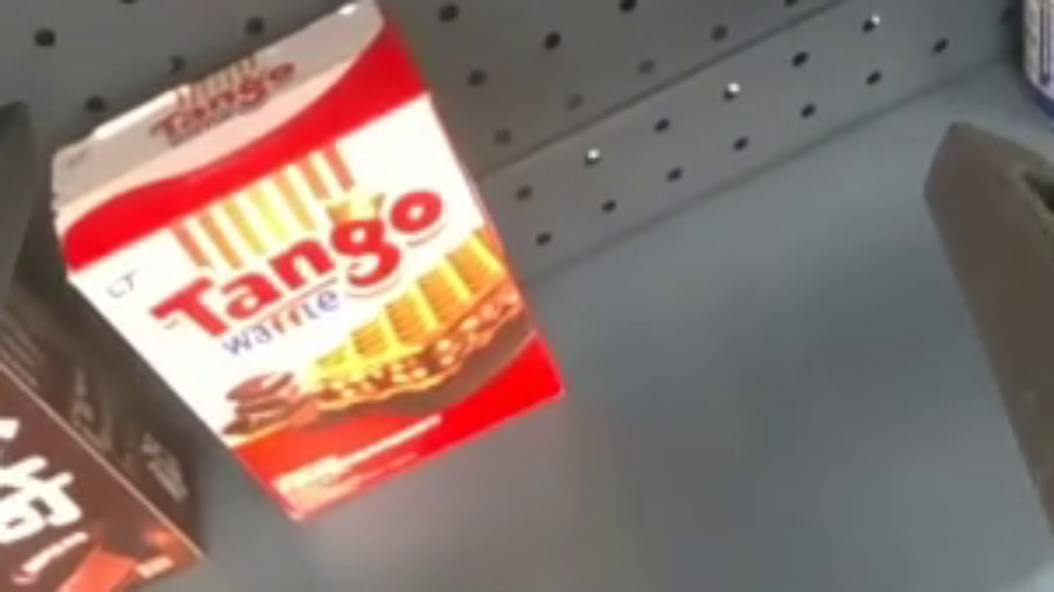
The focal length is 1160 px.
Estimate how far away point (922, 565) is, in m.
0.30
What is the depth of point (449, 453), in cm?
36.6
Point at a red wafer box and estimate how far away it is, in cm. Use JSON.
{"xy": [288, 260], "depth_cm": 29.6}
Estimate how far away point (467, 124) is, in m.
0.36
